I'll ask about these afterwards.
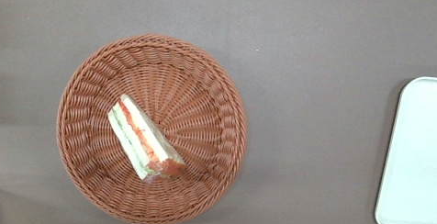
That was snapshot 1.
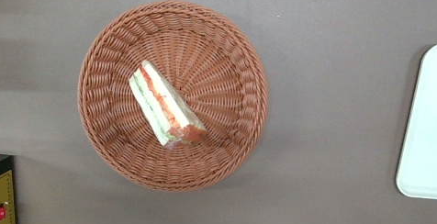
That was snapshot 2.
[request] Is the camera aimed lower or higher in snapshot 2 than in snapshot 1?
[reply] Lower.
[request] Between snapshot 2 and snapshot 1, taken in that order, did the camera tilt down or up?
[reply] Up.
